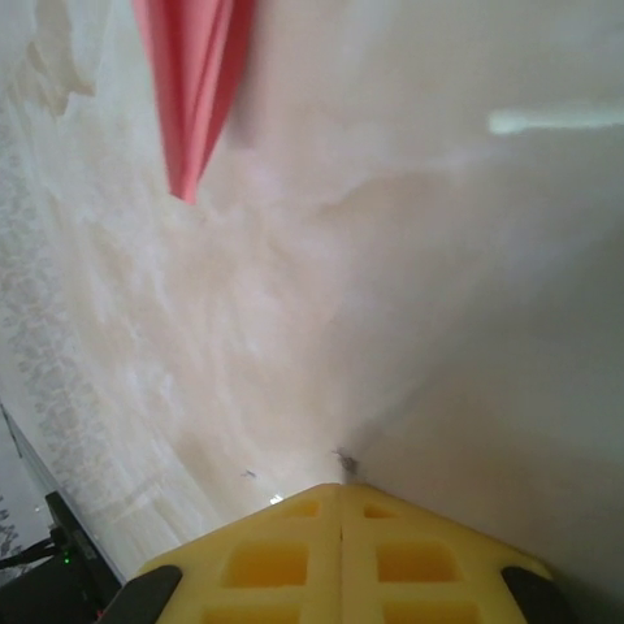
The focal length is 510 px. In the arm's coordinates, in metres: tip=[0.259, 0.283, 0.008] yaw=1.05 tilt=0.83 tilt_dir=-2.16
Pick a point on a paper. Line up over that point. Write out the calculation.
Paper: at (195, 65)
Going straight down, the gripper lands at: (346, 510)
Error right in the image ≈ -0.023 m
Error up in the image ≈ 0.074 m
Image right, in the arm's axes = (cos(yaw), sin(yaw)) = (cos(1.05), sin(1.05)) = (0.498, 0.867)
Image up, in the arm's axes = (-sin(yaw), cos(yaw)) = (-0.867, 0.498)
Move = error right × image right + error up × image up = -0.023 × (0.498, 0.867) + 0.074 × (-0.867, 0.498) = (-0.076, 0.017) m
Goal = tip + move = (0.259, 0.283) + (-0.076, 0.017) = (0.183, 0.300) m
Length of the move = √((-0.076)² + 0.017²) = 0.078 m
Lined up already (within 0.02 m)? 0.078 ≥ 0.02, so no
